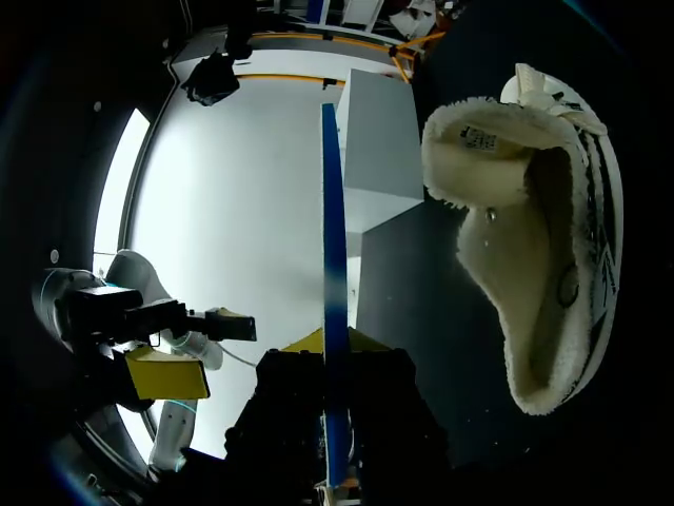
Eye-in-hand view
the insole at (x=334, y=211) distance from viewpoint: 9 centimeters
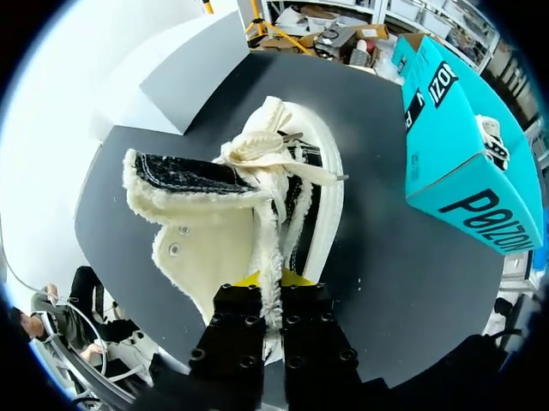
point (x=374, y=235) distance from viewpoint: 21 centimeters
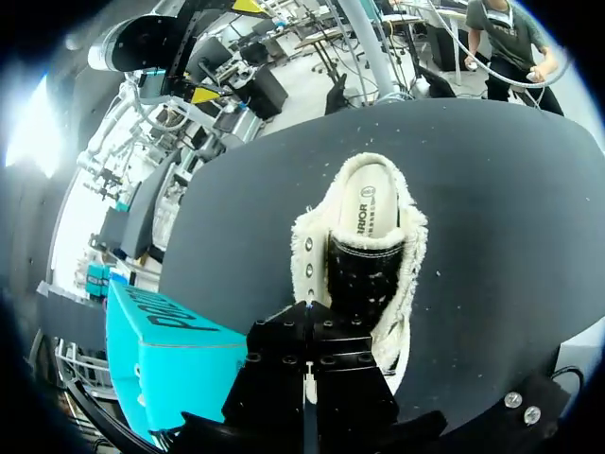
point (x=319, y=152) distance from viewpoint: 30 centimeters
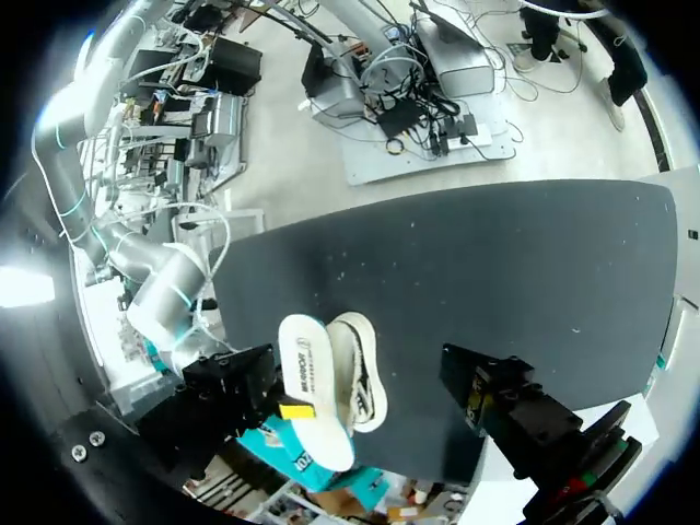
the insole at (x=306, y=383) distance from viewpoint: 23 centimeters
